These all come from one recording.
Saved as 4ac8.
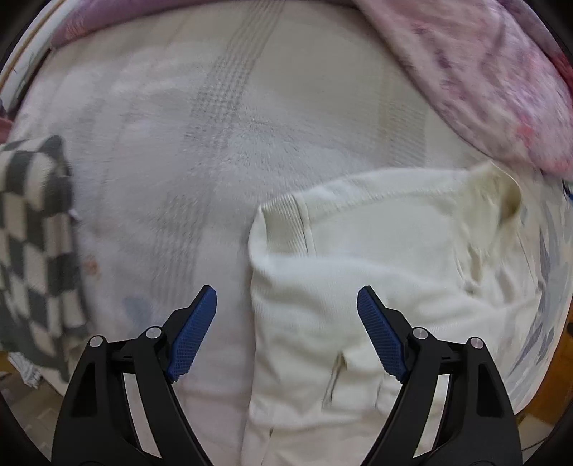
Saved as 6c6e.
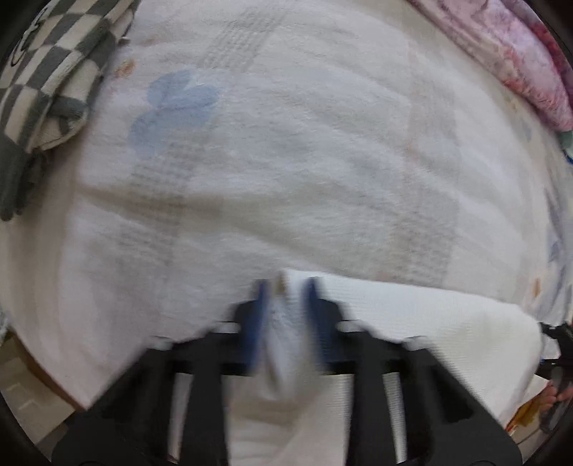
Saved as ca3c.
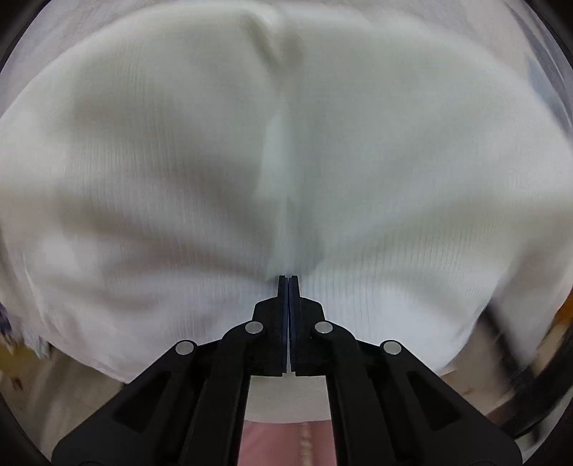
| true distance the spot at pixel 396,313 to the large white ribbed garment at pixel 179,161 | 16.2 centimetres |
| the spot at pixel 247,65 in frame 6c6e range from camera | 14.6 centimetres |
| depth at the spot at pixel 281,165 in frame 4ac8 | 19.7 centimetres |
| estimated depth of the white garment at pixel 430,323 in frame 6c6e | 13.3 centimetres |
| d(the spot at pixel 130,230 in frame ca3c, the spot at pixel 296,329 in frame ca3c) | 11.0 centimetres |
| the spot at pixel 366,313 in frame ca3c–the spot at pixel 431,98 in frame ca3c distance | 13.6 centimetres |
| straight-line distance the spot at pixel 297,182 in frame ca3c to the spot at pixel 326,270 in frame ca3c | 5.2 centimetres |
